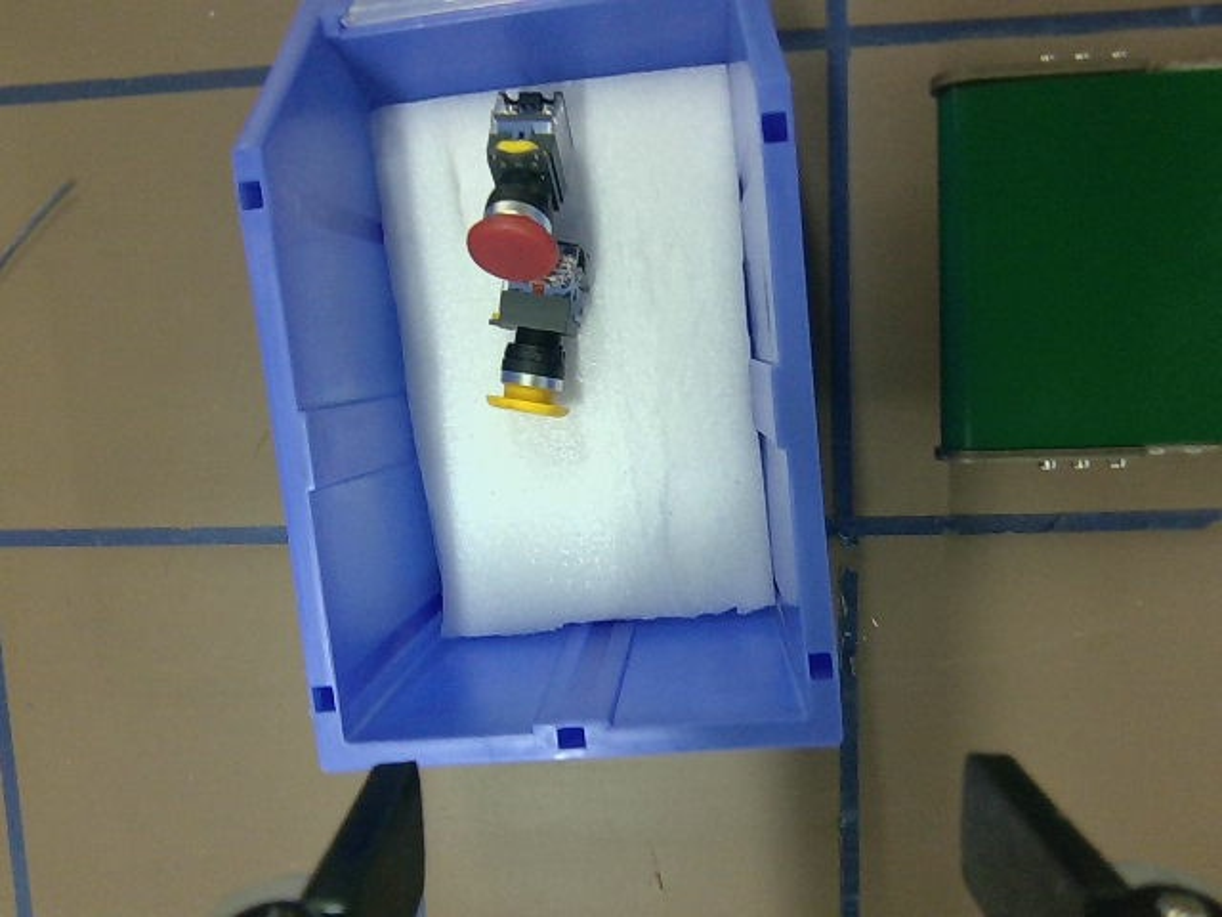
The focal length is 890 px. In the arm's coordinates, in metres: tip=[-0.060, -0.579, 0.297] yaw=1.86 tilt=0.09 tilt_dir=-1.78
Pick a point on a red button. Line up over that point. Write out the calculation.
Red button: at (510, 247)
Where the gripper would land: (690, 539)
Gap right in the picture: about -0.073 m
Gap up in the picture: about 0.133 m
Picture right, in the arm's axes = (cos(yaw), sin(yaw)) = (cos(1.86), sin(1.86)) = (-0.285, 0.958)
Picture up, in the arm's axes = (-sin(yaw), cos(yaw)) = (-0.958, -0.285)
Move = gap right * picture right + gap up * picture up = -0.073 * (-0.285, 0.958) + 0.133 * (-0.958, -0.285) = (-0.107, -0.108) m
Target = tip + move = (-0.060, -0.579) + (-0.107, -0.108) = (-0.167, -0.687) m
Distance to move = sqrt((-0.107)^2 + (-0.108)^2) = 0.152 m
Lined up to begin with (within 0.02 m)? 0.152 >= 0.02, so no
